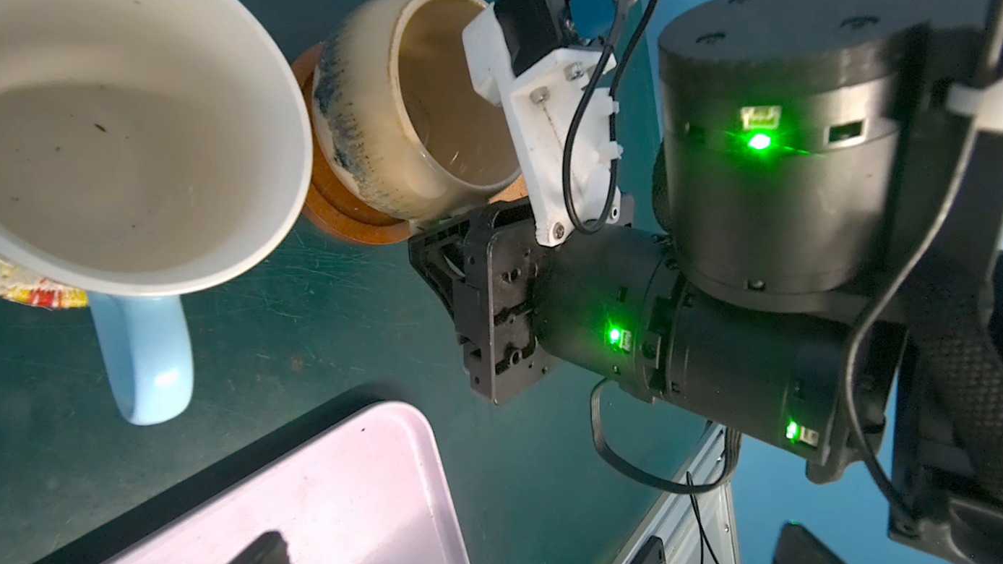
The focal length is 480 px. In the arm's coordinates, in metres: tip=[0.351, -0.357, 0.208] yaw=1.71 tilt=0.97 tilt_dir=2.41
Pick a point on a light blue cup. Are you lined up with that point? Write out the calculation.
Light blue cup: at (95, 105)
Spot straight below the gripper: (207, 419)
Error right in the image ≈ -0.048 m
Error up in the image ≈ 0.120 m
Image right, in the arm's axes = (cos(yaw), sin(yaw)) = (cos(1.71), sin(1.71)) = (-0.139, 0.990)
Image up, in the arm's axes = (-sin(yaw), cos(yaw)) = (-0.990, -0.139)
Move = error right · image right + error up · image up = -0.048 · (-0.139, 0.990) + 0.120 · (-0.990, -0.139) = (-0.112, -0.064) m
New position = tip + move = (0.351, -0.357) + (-0.112, -0.064) = (0.239, -0.421) m
Length of the move = √((-0.112)² + (-0.064)²) = 0.129 m
Lined up (within 0.02 m)? 0.129 ≥ 0.02, so no
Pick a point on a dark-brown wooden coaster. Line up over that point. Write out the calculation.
Dark-brown wooden coaster: at (342, 224)
Spot straight below the gripper: (207, 419)
Error right in the image ≈ 0.055 m
Error up in the image ≈ 0.089 m
Image right, in the arm's axes = (cos(yaw), sin(yaw)) = (cos(1.71), sin(1.71)) = (-0.139, 0.990)
Image up, in the arm's axes = (-sin(yaw), cos(yaw)) = (-0.990, -0.139)
Move = error right · image right + error up · image up = 0.055 · (-0.139, 0.990) + 0.089 · (-0.990, -0.139) = (-0.096, 0.042) m
New position = tip + move = (0.351, -0.357) + (-0.096, 0.042) = (0.255, -0.315) m
Length of the move = √((-0.096)² + 0.042²) = 0.105 m
Already lined up (within 0.02 m)? 0.105 ≥ 0.02, so no
